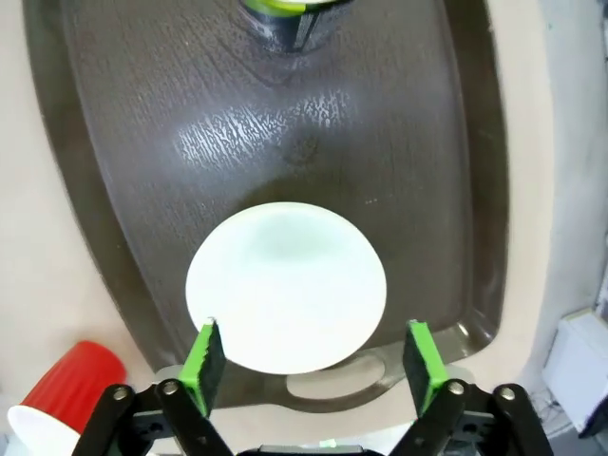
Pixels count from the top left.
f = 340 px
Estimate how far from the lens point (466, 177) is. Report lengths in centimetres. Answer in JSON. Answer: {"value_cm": 22.1}
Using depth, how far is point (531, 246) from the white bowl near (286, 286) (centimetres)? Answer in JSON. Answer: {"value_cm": 21.6}
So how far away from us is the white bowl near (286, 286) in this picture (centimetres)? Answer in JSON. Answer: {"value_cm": 18.9}
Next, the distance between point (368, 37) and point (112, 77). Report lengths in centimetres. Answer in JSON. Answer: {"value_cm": 16.3}
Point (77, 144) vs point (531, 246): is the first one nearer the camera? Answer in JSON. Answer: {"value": true}
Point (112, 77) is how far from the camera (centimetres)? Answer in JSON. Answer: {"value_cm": 18.2}
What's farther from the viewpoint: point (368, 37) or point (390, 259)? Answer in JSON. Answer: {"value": "point (390, 259)"}
